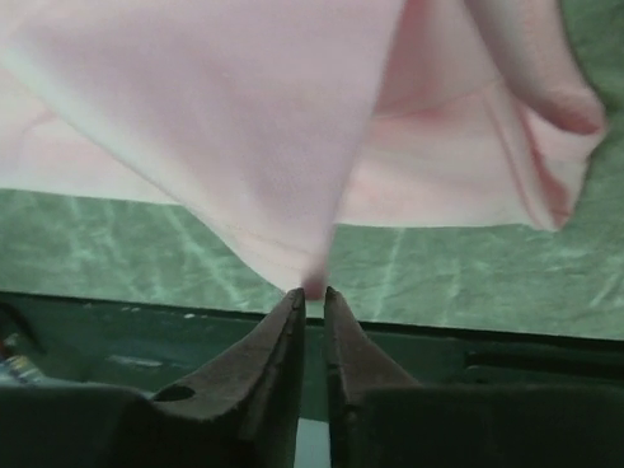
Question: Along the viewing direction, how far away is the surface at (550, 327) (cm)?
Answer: About 25.5 centimetres.

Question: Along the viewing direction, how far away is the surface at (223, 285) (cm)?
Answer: About 33.3 centimetres.

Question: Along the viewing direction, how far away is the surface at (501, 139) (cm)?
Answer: About 18.4 centimetres.

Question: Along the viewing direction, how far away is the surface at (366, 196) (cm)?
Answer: About 22.8 centimetres.

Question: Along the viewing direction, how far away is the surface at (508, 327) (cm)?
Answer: About 26.5 centimetres.

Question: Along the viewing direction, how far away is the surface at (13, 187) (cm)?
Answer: About 33.8 centimetres.

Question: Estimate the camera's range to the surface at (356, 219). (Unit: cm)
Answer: About 24.0 centimetres.

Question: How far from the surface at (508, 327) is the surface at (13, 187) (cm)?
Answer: About 32.5 centimetres.

